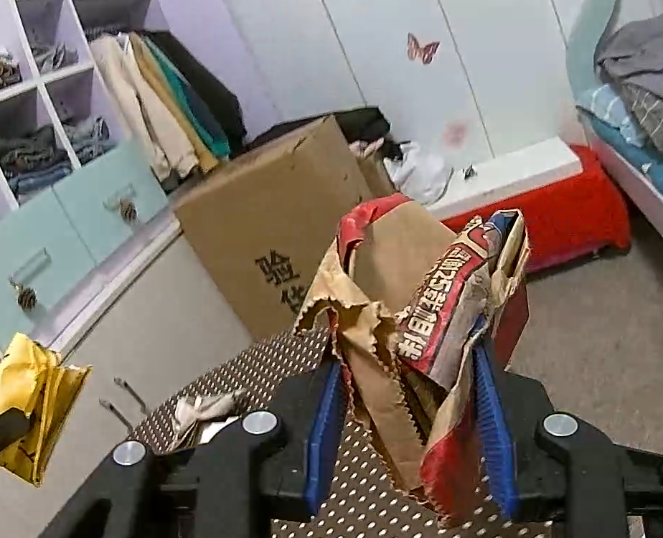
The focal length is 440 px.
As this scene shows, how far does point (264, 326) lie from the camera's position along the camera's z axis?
133.2 centimetres

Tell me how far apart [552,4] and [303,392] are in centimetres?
166.3

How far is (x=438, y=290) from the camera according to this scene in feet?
0.36

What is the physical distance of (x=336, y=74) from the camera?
61.45 inches

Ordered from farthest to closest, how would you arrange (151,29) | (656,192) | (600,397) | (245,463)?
(151,29), (600,397), (656,192), (245,463)

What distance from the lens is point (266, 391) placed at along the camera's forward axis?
47.8cm

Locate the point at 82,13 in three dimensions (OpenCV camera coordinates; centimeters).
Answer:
(-92.3, -84.2, 118.0)

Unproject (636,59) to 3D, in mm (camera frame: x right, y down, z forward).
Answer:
(897, -630, 985)

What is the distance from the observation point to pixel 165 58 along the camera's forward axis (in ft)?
4.28

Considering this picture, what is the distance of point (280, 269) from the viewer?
3.944 ft

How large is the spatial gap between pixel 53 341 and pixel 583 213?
1.55 metres

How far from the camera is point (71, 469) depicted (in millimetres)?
716

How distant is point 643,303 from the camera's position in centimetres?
109.6

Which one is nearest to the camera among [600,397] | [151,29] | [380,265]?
[380,265]

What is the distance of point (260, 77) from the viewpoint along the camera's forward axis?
63.65 inches

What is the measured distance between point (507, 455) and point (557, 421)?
0.01 m

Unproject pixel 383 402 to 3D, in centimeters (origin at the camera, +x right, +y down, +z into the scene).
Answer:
(1.1, 3.1, 9.9)

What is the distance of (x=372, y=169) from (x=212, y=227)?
561mm

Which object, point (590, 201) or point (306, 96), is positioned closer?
point (590, 201)

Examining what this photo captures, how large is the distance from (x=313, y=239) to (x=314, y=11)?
3.046 feet

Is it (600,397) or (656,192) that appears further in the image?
(600,397)

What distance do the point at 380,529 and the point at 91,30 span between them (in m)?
1.73
